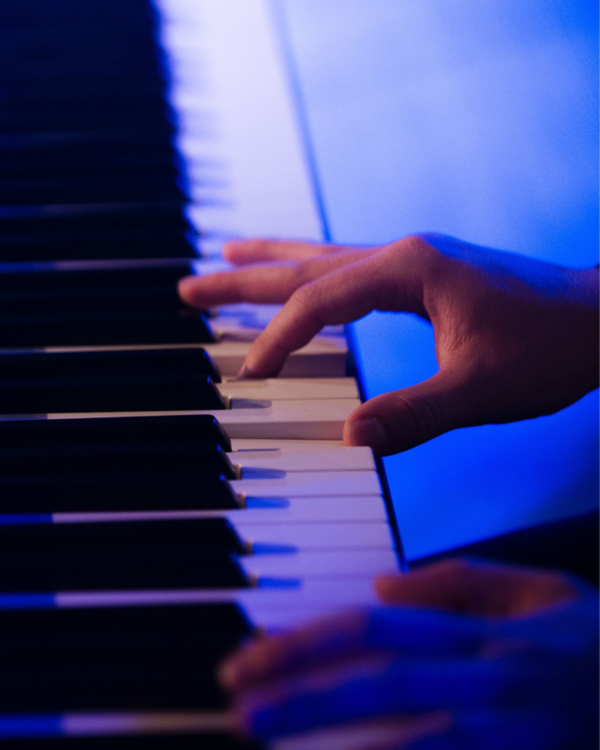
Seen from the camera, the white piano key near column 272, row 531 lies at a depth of 0.340 m.
